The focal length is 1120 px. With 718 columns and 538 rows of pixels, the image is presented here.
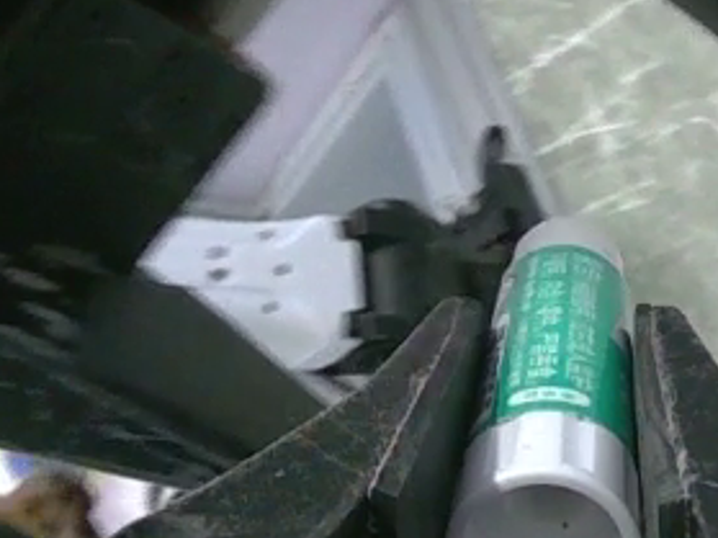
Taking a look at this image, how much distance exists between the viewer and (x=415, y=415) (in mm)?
105

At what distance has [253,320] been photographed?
0.52 m

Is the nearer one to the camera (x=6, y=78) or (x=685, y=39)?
(x=6, y=78)

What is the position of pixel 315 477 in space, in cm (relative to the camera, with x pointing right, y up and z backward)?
(-0.3, -1.6, -9.0)

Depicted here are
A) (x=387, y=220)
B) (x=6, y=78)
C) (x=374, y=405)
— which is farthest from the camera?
(x=387, y=220)

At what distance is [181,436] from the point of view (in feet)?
0.52

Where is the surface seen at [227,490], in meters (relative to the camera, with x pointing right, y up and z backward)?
(-0.009, -0.017, -0.090)

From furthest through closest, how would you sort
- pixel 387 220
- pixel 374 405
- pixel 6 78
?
1. pixel 387 220
2. pixel 6 78
3. pixel 374 405

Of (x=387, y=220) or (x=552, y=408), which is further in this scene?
(x=387, y=220)

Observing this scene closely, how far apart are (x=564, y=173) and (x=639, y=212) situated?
0.07 metres

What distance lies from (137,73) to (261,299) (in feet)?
1.14

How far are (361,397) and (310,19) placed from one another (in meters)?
0.74

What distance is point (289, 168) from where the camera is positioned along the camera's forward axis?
928mm

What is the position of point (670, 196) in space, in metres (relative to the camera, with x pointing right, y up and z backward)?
(0.165, 0.038, -0.575)

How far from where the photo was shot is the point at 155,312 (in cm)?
18.6

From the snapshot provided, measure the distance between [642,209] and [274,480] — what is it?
0.53 m

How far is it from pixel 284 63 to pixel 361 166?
0.319ft

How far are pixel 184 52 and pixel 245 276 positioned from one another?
0.34 metres

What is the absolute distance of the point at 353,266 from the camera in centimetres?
54.4

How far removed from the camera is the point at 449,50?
2.486ft

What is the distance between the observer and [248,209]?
96.0 centimetres

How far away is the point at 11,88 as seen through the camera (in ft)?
0.54
